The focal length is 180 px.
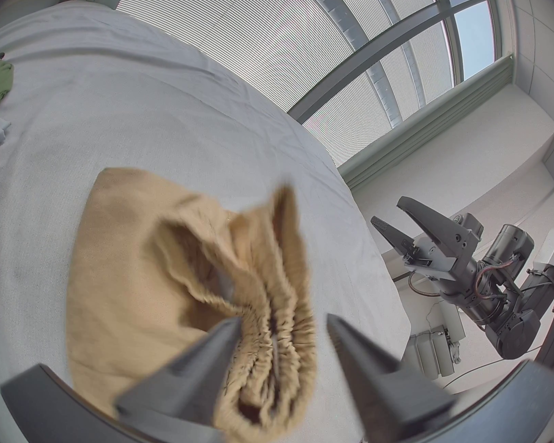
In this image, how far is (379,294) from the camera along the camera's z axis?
1.764ft

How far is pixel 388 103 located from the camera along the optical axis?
3.723 ft

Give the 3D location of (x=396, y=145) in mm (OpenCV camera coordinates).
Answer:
(1114, -714, 1377)

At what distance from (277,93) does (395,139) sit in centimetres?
110.9

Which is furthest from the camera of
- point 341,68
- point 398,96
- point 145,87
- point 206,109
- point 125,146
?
point 398,96

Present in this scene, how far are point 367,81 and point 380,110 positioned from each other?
302 millimetres

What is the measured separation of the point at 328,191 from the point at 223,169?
1.676 feet

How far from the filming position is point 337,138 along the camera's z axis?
1375 mm

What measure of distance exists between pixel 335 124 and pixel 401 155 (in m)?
0.813

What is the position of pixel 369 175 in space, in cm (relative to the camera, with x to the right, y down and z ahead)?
(94.1, -46.8, 163.9)

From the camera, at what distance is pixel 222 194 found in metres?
0.264

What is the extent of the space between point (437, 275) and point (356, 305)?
264mm

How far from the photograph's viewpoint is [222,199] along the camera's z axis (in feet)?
0.848

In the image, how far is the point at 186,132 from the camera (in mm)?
272

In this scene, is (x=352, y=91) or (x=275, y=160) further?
(x=352, y=91)

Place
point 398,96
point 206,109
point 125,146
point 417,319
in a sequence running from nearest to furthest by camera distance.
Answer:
point 125,146
point 206,109
point 398,96
point 417,319

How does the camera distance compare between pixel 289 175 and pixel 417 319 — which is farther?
pixel 417 319

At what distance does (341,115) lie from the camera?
1207 mm

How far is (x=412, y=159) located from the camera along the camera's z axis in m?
1.496

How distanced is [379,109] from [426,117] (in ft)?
1.643

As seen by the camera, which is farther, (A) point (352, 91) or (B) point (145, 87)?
(A) point (352, 91)

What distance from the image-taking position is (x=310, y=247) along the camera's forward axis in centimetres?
35.5

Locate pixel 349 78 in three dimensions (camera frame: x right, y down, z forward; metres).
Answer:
(0.482, -0.975, 0.946)
